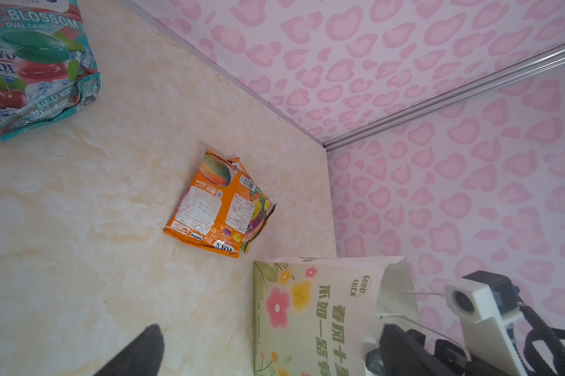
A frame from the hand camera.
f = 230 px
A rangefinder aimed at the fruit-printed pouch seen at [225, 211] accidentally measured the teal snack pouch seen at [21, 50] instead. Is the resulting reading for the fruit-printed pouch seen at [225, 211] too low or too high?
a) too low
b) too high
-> a)
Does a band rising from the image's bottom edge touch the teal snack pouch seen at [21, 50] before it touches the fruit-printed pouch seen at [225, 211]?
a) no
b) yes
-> a)
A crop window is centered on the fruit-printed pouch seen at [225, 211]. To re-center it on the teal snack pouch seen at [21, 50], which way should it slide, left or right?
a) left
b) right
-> a)
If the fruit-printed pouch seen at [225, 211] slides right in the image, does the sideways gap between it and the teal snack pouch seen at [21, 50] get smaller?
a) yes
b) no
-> b)
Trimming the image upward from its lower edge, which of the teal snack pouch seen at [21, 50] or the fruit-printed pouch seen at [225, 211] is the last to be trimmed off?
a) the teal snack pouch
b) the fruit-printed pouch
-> a)
